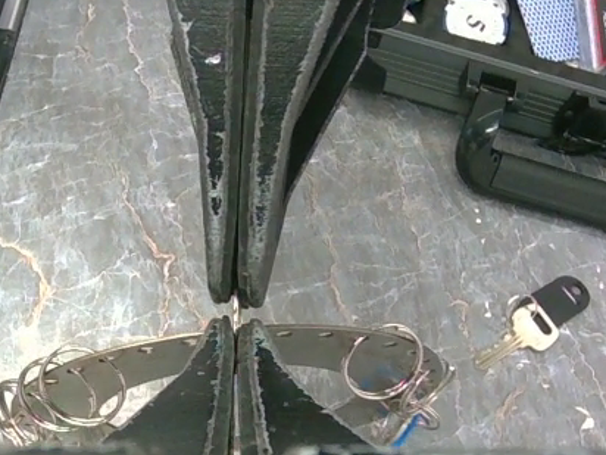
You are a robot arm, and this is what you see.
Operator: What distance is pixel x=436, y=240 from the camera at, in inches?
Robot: Approx. 14.7in.
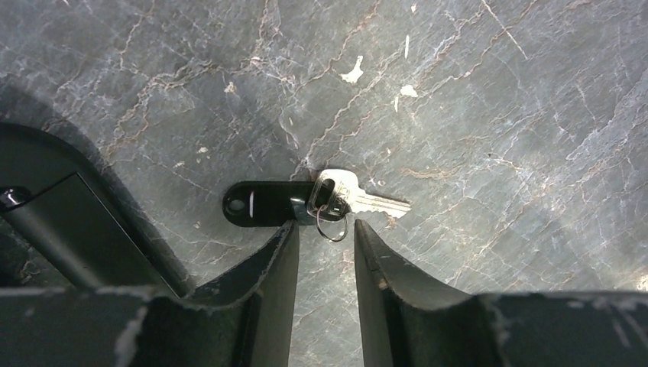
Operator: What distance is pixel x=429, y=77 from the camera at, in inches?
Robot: Approx. 5.3in.
